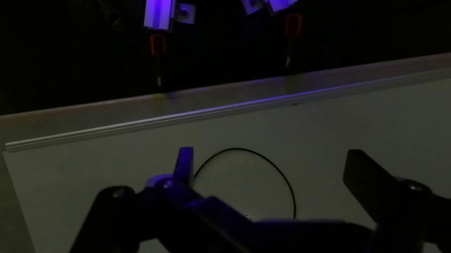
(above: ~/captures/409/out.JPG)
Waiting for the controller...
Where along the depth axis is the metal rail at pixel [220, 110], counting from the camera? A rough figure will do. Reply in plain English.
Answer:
I'd estimate 54 centimetres.
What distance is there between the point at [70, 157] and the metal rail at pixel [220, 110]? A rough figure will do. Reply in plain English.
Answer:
Looks like 32 centimetres.
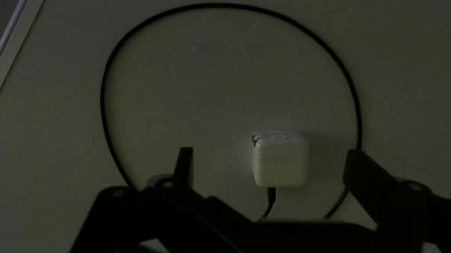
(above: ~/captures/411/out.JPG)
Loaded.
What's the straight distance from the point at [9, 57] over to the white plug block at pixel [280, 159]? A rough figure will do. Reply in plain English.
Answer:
25 centimetres
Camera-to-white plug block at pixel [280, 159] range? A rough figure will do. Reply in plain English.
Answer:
Maybe 24 centimetres.
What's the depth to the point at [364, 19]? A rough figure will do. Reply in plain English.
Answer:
It's 24 centimetres away.
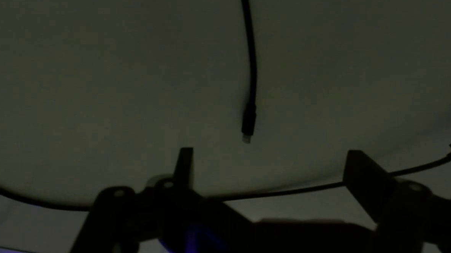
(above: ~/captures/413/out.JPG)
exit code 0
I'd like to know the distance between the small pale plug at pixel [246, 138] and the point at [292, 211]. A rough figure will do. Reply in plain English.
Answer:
They're about 8 centimetres apart.
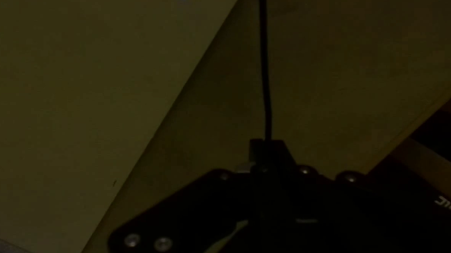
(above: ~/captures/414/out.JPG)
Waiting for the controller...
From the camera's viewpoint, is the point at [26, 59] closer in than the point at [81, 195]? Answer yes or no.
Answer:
Yes.
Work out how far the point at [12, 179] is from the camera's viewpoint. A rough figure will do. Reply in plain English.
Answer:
Around 20 centimetres.
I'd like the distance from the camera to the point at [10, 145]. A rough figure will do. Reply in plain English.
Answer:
Maybe 19 centimetres.
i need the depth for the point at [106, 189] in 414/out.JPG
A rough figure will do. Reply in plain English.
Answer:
I'd say 21 centimetres.
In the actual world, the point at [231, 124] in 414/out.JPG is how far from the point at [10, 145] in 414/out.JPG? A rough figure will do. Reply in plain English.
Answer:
Roughly 15 centimetres.
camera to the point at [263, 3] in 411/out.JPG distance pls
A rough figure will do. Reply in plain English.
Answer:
The depth is 23 centimetres.
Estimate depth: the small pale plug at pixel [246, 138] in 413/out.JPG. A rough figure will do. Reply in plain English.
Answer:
Close to 19 centimetres.
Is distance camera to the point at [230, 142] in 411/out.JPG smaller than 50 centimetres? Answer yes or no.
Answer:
Yes.
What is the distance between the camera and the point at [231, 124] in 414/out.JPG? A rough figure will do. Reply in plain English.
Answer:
20 centimetres, roughly.
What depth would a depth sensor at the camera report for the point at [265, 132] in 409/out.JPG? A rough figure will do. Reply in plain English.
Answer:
55 centimetres or so.
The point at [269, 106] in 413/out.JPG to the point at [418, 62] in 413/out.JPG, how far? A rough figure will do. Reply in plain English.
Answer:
About 9 centimetres apart.
